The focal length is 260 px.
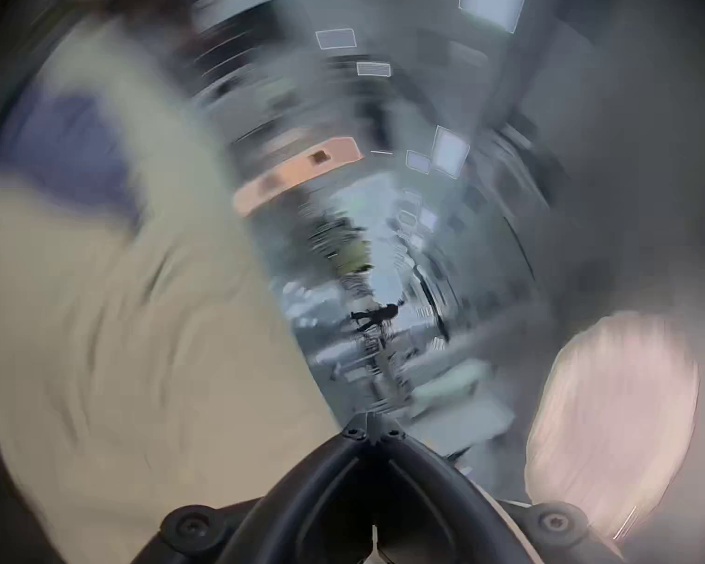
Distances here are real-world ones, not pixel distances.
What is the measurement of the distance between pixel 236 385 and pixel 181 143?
727 millimetres

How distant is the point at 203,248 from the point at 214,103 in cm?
79.3

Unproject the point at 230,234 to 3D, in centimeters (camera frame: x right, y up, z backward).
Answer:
(-44.6, 17.7, -89.7)

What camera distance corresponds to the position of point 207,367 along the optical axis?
0.542 metres

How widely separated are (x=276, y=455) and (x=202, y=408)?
14.80 inches

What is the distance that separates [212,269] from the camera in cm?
70.2

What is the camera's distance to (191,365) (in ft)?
1.590

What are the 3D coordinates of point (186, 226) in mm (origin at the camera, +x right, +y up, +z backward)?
(-437, 154, -603)

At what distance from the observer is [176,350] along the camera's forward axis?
0.449 meters

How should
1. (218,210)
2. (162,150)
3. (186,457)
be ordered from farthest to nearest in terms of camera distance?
(218,210) → (162,150) → (186,457)

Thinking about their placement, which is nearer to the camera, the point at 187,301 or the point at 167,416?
the point at 167,416

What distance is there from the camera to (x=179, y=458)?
0.339 metres

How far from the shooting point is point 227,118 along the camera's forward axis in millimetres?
1092

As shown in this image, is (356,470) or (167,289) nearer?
(356,470)

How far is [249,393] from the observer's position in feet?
2.303

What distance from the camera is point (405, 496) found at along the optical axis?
0.202ft

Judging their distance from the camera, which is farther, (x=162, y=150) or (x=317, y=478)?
(x=162, y=150)

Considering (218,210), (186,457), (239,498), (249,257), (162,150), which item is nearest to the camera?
(186,457)

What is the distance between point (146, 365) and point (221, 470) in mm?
287

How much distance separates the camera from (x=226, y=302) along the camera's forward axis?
0.737 metres

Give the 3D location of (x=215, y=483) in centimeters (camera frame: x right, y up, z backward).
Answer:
(-29.9, -41.0, -39.7)

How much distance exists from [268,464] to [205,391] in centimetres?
33.5

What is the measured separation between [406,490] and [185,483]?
0.508 meters
